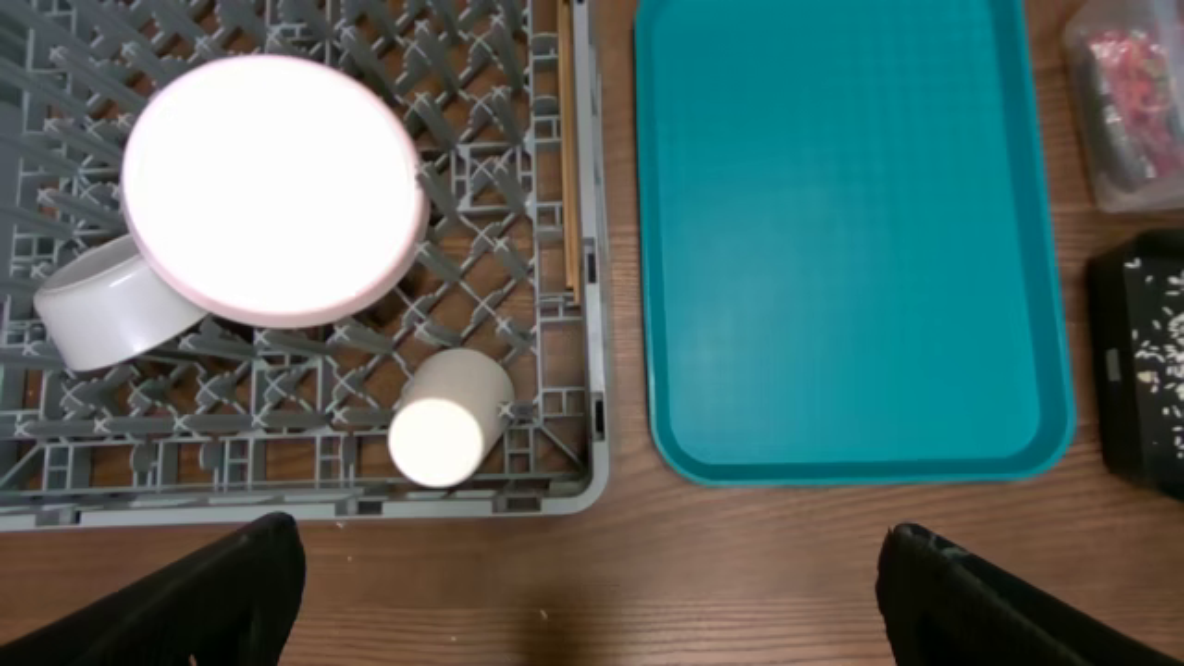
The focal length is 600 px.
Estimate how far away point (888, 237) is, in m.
0.461
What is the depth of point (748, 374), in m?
0.453
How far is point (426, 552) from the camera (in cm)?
44.9
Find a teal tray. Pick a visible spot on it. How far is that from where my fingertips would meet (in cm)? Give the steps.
Where the fingertips would meet: at (587, 547), depth ≈ 9.5 cm
Teal tray: at (857, 359), depth ≈ 45.1 cm
Forward = object depth - fingertip depth = 45.1 - 9.5 = 35.6 cm
Right of the fingertips ≈ 19.9 cm
Down from the fingertips ≈ -1.5 cm
Total distance = sqrt(forward^2 + right^2 + down^2) = sqrt(35.6^2 + 19.9^2 + (-1.5)^2) = 40.8 cm
